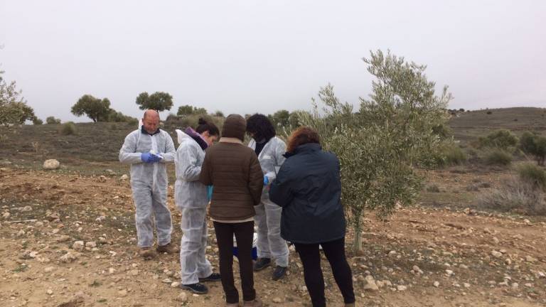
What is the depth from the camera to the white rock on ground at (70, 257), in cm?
512.5
